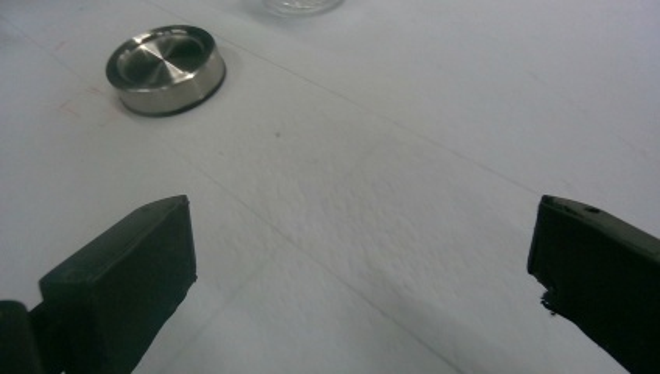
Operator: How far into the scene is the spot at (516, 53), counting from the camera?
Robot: 9.0 inches
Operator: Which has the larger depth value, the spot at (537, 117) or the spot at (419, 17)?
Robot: the spot at (419, 17)
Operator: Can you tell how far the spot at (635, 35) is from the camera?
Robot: 9.1 inches
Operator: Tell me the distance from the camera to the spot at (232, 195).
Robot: 7.0 inches
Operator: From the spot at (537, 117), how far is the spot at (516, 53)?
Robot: 2.4 inches
